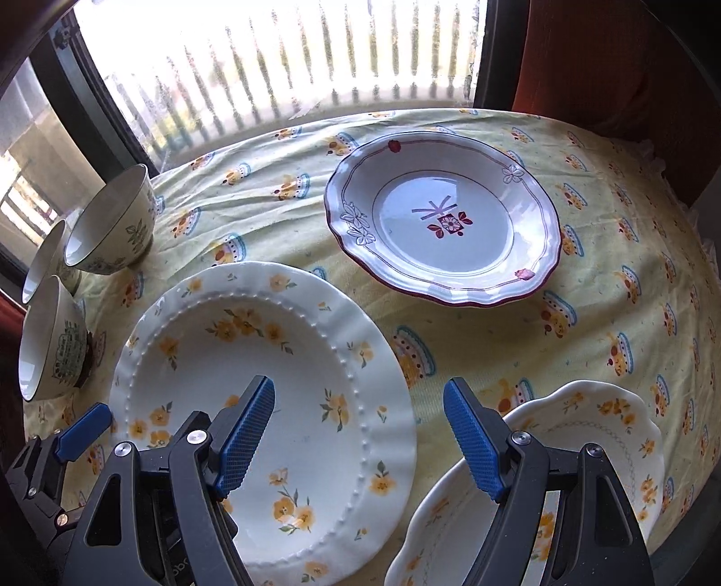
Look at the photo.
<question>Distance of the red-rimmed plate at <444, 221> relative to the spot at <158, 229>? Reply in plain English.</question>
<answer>About 29.0 cm.</answer>
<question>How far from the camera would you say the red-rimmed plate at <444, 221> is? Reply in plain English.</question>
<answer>The depth is 19.9 cm.</answer>
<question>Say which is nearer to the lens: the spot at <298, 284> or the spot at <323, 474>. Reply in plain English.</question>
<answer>It looks like the spot at <323, 474> is nearer.</answer>
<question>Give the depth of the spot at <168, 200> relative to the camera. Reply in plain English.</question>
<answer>Depth: 25.6 cm.</answer>
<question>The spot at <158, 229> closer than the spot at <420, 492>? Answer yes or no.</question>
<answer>No.</answer>
